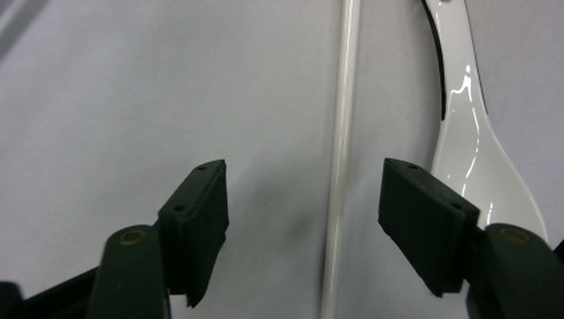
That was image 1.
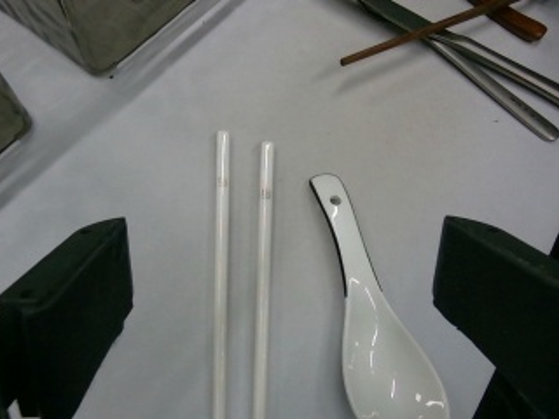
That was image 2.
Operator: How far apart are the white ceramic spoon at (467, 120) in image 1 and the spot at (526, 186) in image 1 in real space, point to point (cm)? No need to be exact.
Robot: 4 cm
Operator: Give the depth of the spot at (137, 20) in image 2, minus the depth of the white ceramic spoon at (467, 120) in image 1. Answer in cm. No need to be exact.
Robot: 9 cm
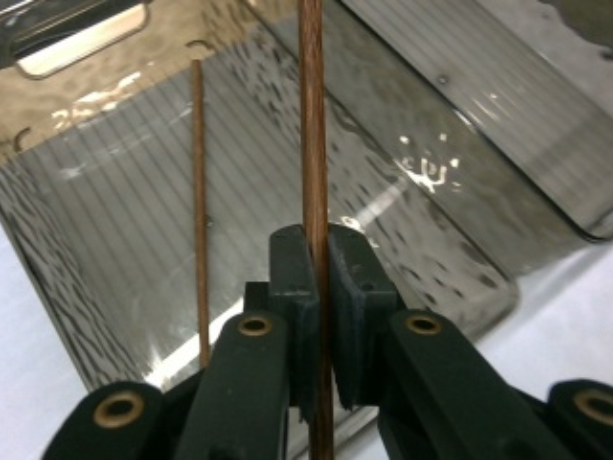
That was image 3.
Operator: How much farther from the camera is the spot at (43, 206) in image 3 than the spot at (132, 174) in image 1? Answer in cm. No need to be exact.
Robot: 11 cm
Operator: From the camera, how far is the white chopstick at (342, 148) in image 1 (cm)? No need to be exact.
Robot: 12 cm
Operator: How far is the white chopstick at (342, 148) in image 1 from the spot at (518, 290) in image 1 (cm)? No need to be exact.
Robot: 8 cm
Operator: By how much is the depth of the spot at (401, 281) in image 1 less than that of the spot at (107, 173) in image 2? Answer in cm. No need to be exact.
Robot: 7 cm
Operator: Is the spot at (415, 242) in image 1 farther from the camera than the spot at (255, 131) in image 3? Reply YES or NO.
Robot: NO
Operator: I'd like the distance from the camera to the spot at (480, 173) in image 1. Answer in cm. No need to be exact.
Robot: 12 cm
